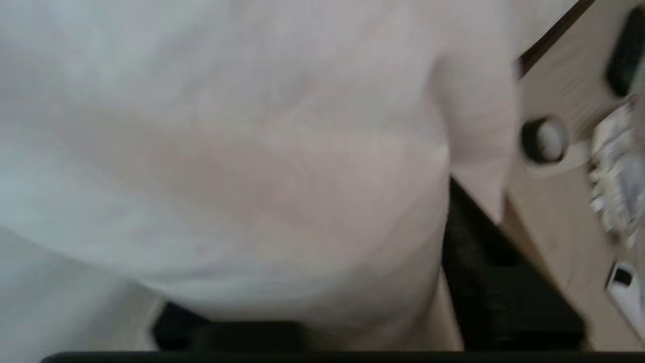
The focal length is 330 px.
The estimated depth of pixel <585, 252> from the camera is 39 cm.
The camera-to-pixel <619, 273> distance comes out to 41 cm.
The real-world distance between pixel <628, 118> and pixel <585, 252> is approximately 19 cm.
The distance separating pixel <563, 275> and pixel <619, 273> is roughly 11 cm.
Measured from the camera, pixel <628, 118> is 42 cm away.
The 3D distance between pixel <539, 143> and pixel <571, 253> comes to 14 cm.
